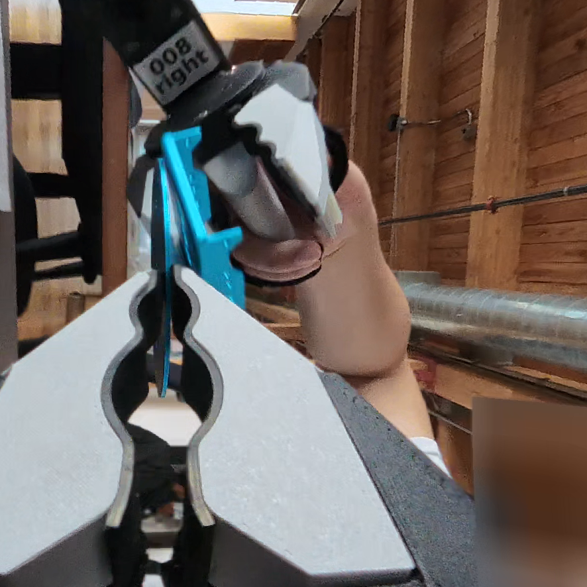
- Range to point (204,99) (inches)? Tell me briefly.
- 11.0 inches from the camera.
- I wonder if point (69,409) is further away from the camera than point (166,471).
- nope
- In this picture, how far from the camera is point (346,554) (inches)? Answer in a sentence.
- It's roughly 2.7 inches from the lens.
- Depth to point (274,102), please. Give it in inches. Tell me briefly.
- Roughly 9.4 inches.
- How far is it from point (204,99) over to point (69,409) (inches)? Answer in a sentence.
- The distance is about 9.2 inches.
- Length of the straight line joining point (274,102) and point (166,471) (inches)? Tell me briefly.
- roughly 16.4 inches
